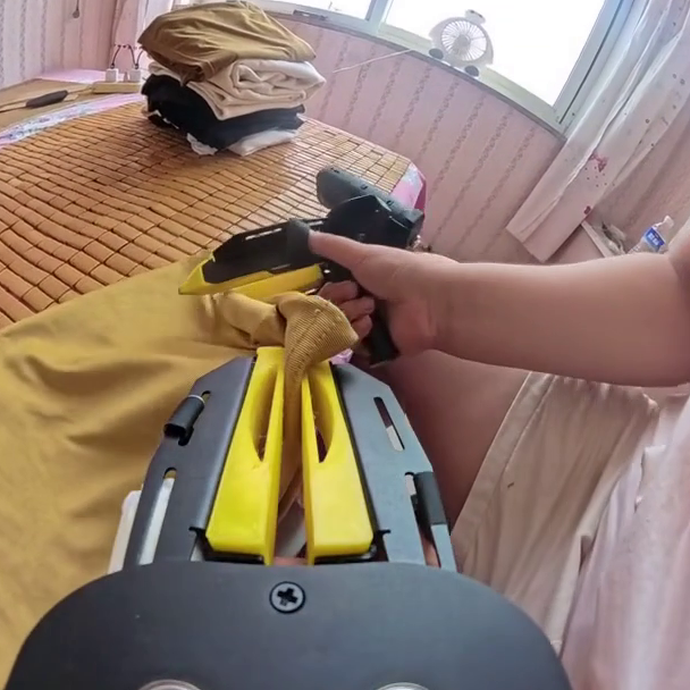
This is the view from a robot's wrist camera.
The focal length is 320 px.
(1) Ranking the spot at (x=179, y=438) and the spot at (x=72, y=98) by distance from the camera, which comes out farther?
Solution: the spot at (x=72, y=98)
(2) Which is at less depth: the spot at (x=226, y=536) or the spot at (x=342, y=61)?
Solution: the spot at (x=226, y=536)
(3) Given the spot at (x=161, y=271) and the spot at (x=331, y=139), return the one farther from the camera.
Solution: the spot at (x=331, y=139)
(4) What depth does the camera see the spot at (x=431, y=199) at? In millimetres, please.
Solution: 1460 millimeters
